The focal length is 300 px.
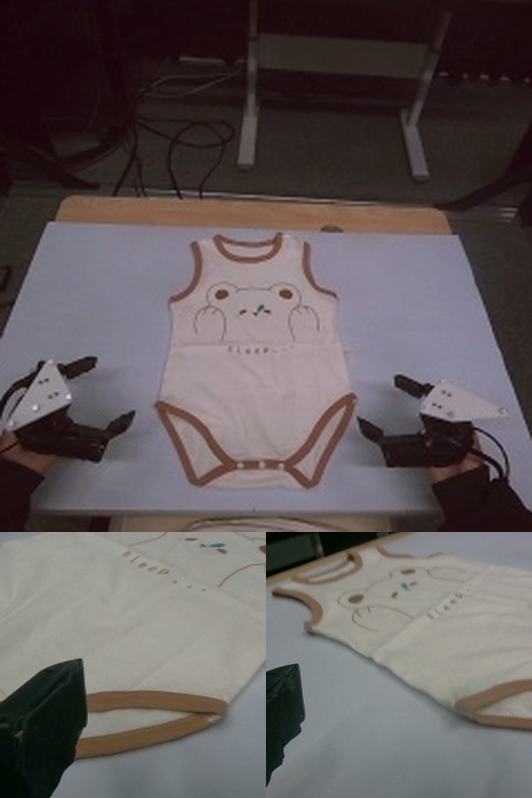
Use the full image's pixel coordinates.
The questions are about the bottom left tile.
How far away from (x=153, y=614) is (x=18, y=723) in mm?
172

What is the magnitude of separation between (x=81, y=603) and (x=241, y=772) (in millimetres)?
173

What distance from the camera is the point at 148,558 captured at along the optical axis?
0.954ft

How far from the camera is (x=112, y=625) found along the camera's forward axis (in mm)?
223

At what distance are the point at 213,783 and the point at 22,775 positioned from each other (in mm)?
96

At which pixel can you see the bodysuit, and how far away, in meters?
(152, 610), 0.230 meters

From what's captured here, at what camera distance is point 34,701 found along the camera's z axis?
0.238 feet

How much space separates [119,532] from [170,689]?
0.772ft

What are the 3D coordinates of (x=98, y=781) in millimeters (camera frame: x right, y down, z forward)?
(-15, 53, 143)

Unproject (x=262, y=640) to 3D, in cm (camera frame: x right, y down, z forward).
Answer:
(8.8, -1.7, 19.5)

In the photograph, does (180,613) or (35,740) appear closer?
(35,740)

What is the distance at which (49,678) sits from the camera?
8.2 centimetres

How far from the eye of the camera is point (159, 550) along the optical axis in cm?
30.2

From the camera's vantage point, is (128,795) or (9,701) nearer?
(9,701)

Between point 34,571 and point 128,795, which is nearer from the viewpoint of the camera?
point 128,795

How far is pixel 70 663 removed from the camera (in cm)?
9.0

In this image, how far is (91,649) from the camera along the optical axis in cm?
20.7

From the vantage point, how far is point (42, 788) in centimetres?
7.2
